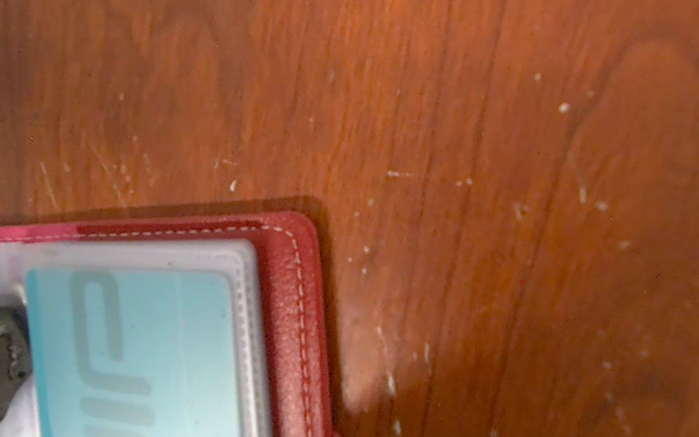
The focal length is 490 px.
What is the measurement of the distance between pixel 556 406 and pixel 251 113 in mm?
75

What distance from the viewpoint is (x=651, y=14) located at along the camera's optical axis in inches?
3.01

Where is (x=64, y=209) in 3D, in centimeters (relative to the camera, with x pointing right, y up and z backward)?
(-6.8, 0.2, -11.5)

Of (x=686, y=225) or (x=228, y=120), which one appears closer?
(x=686, y=225)

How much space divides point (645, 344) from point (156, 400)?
89 mm

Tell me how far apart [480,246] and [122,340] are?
0.239ft

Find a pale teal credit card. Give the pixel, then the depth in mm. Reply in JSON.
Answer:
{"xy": [147, 424], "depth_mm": 100}

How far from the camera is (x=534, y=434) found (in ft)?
0.290

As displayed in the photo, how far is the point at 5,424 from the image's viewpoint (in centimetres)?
11.7

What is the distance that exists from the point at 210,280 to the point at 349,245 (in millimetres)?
27

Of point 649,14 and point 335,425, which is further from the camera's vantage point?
point 335,425

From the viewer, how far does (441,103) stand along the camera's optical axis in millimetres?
87

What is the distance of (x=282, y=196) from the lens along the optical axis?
3.85 inches

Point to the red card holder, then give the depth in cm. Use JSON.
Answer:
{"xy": [290, 296], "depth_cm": 9.5}

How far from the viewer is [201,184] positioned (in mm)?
103

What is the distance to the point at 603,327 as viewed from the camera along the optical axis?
83mm

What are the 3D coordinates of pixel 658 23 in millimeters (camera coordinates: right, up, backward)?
(47, 28, -76)

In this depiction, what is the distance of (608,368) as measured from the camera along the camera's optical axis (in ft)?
0.275
